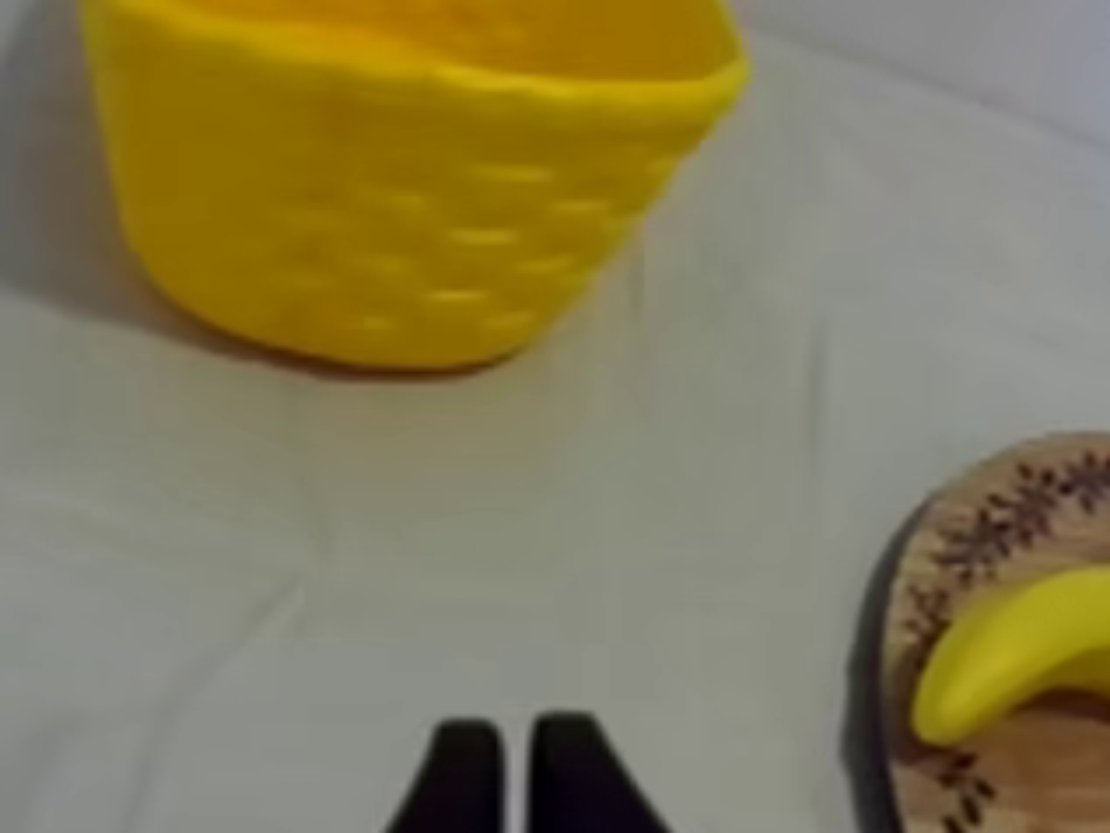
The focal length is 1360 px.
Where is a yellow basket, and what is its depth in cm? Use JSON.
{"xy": [418, 68], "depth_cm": 32.6}
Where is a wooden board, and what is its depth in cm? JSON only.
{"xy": [1031, 817], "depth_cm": 35.9}
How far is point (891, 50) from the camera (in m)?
0.677
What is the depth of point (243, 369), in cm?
42.8
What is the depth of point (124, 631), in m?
0.349
